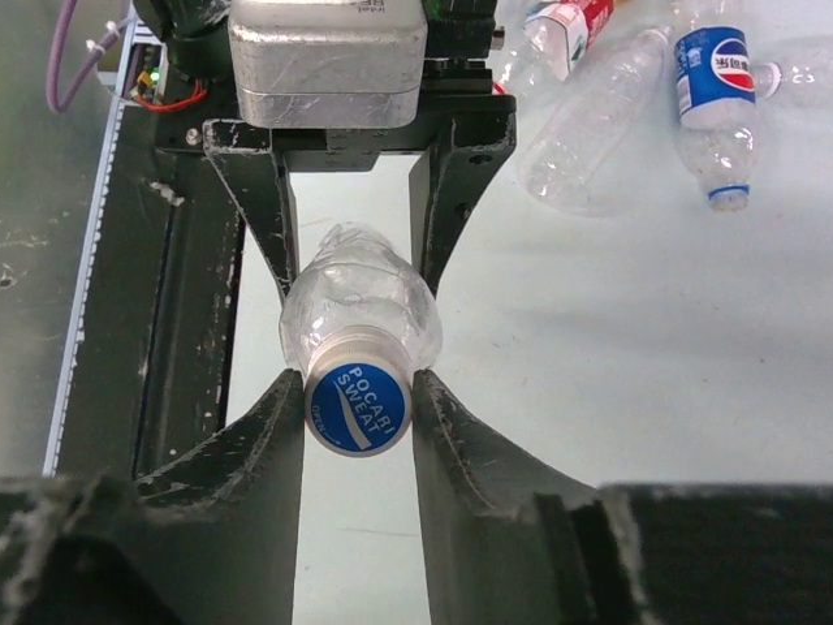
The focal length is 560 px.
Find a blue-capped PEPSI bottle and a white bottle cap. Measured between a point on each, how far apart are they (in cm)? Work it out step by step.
Blue-capped PEPSI bottle: pixel (715, 83), depth ≈ 49.6 cm
White bottle cap: pixel (358, 371), depth ≈ 14.2 cm
Difference in the image plane ≈ 38.6 cm
Depth difference = 49.6 - 14.2 = 35.4 cm
Total distance = sqrt(difference in the image plane^2 + depth difference^2) = sqrt(38.6^2 + 35.4^2) = 52.4 cm
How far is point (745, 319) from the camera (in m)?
0.490
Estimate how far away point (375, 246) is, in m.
0.220
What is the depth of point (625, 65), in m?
0.530
